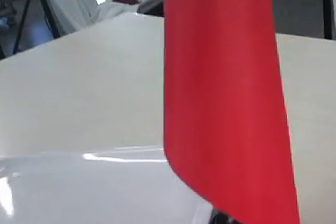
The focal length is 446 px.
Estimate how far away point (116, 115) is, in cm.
55.8
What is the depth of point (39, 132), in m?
0.551
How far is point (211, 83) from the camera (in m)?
0.188
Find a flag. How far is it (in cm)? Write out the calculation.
Location: (226, 112)
Edges: (163, 134), (287, 119)
Apparent size = √((287 - 163)² + (134 - 119)²) = 125 px
Real size ≈ 5.7 cm
Depth = focal length · real size / apparent size = 446 · 5.7 / 125 = 20.3 cm
